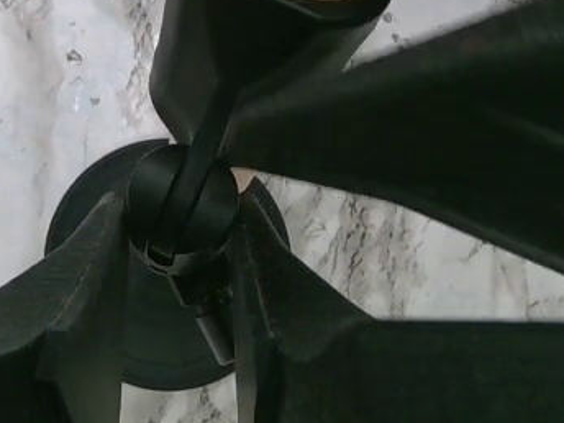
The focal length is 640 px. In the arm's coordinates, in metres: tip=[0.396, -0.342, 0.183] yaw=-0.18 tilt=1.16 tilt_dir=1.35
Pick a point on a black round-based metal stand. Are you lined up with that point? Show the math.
Black round-based metal stand: pixel (168, 358)
Going straight down, the gripper lands at: (182, 210)
Offset right in the image ≈ 0.002 m
Offset up in the image ≈ -0.040 m
Image right, in the arm's axes = (cos(yaw), sin(yaw)) = (cos(-0.18), sin(-0.18)) = (0.984, -0.179)
Image up, in the arm's axes = (-sin(yaw), cos(yaw)) = (0.179, 0.984)
Move = offset right × image right + offset up × image up = 0.002 × (0.984, -0.179) + (-0.040) × (0.179, 0.984) = (-0.005, -0.040) m
Goal = tip + move = (0.396, -0.342) + (-0.005, -0.040) = (0.391, -0.382) m
Length of the move = √((-0.005)² + (-0.040)²) = 0.040 m
Lined up (within 0.02 m)? 0.040 ≥ 0.02, so no
